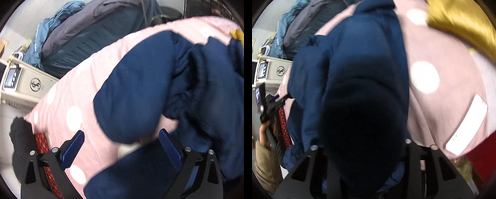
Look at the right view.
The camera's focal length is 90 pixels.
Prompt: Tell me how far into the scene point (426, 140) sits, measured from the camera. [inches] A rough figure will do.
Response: 7 inches

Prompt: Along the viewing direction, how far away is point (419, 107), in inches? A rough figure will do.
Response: 7 inches

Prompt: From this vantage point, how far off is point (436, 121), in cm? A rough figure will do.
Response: 17 centimetres

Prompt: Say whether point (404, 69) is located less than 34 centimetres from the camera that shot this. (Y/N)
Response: Y

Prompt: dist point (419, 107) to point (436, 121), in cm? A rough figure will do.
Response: 5 centimetres

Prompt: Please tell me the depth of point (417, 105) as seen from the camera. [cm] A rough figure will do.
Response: 19 centimetres

